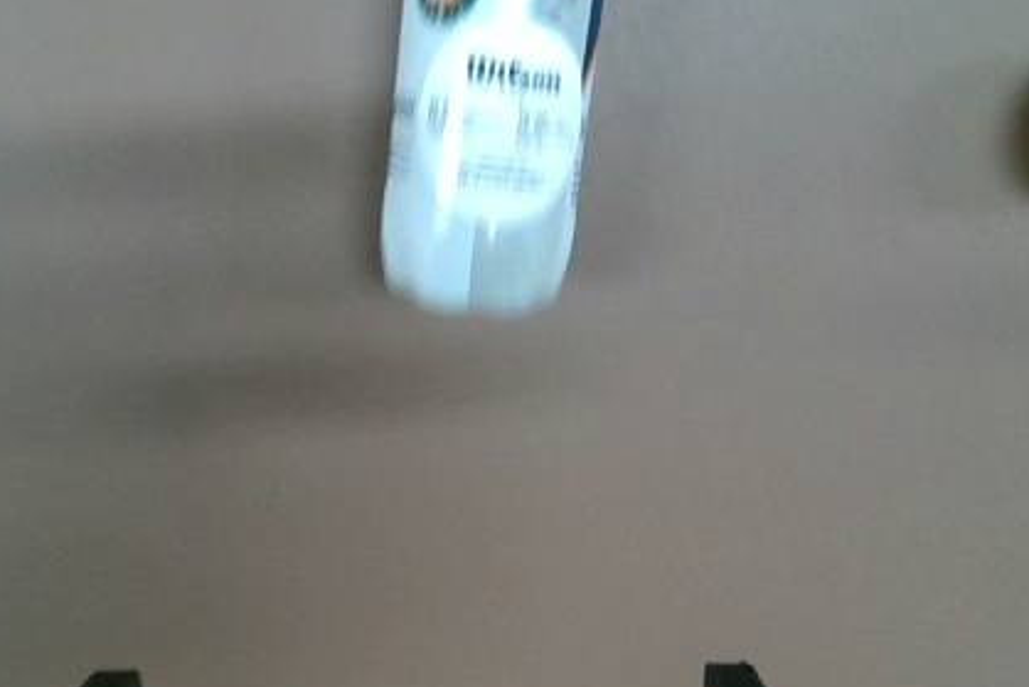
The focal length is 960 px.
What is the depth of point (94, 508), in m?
0.44
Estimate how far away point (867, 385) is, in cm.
43.5
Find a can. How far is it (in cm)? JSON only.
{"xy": [508, 60], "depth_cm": 32.5}
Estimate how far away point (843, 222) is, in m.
0.41
